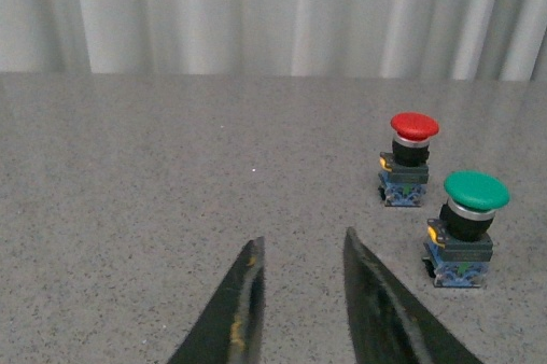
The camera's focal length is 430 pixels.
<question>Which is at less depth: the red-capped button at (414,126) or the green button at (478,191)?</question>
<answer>green button</answer>
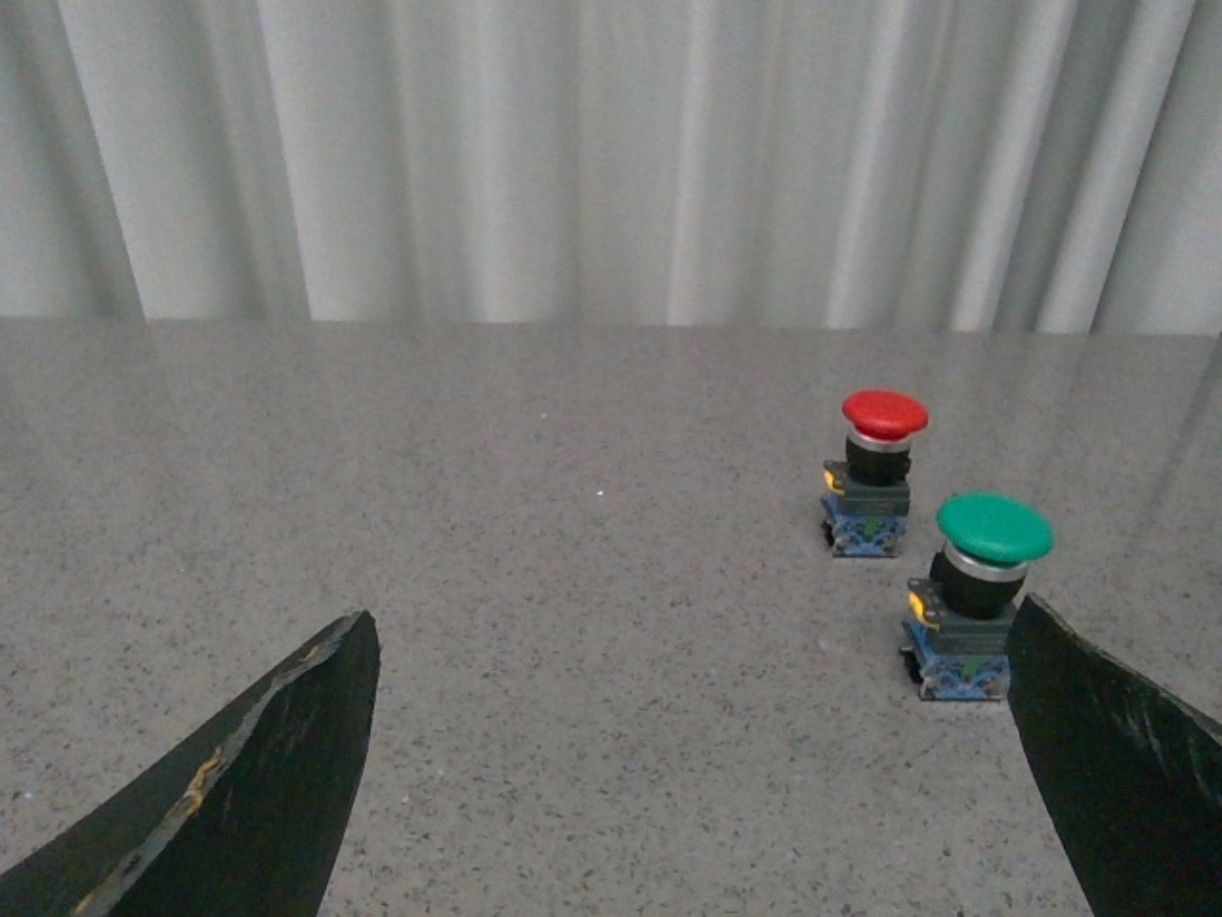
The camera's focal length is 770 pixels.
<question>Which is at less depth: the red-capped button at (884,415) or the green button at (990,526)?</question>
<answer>green button</answer>
